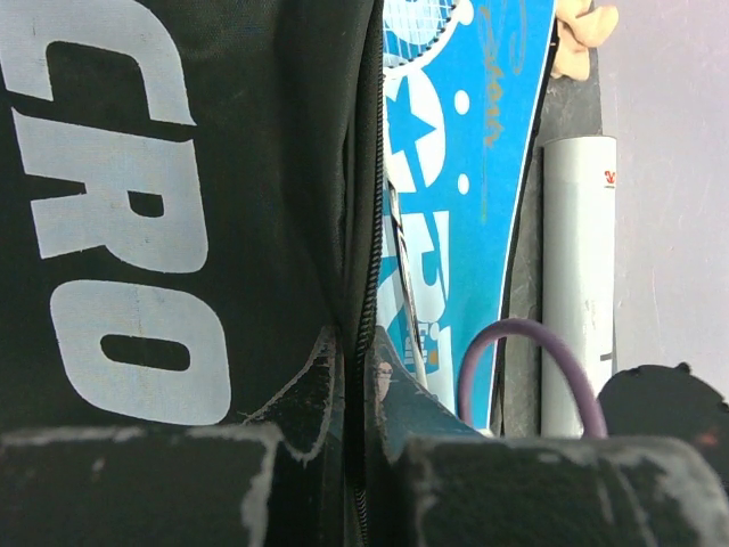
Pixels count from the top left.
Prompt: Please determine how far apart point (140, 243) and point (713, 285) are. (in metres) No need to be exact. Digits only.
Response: 0.65

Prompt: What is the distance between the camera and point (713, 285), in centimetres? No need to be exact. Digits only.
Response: 59

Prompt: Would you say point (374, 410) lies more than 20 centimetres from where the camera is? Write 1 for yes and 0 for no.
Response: 0

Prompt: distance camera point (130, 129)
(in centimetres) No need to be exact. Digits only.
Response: 18

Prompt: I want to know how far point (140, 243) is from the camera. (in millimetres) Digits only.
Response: 187

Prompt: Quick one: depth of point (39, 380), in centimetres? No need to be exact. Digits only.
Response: 18

